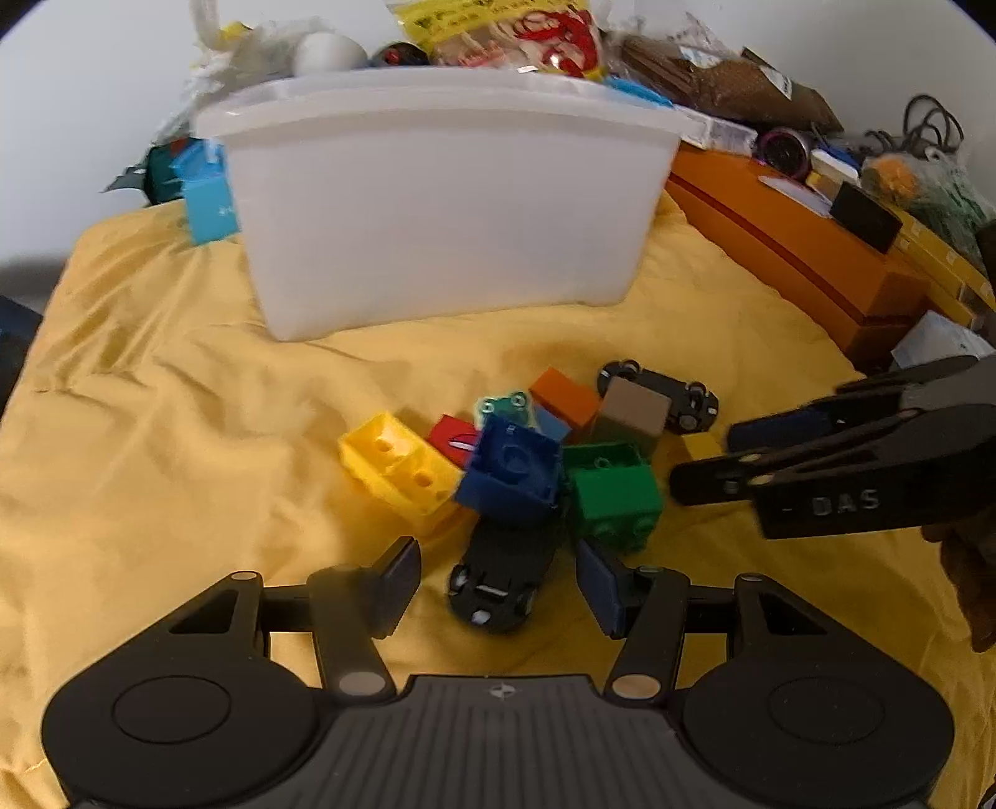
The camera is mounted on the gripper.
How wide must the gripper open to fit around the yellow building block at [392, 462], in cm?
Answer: 3 centimeters.
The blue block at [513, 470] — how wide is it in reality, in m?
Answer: 0.03 meters.
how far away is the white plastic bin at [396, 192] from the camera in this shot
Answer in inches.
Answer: 8 inches.
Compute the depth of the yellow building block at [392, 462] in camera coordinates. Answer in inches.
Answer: 7 inches.
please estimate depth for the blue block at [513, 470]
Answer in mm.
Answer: 167 millimeters.
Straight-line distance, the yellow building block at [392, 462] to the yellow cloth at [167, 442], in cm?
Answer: 12 centimeters.
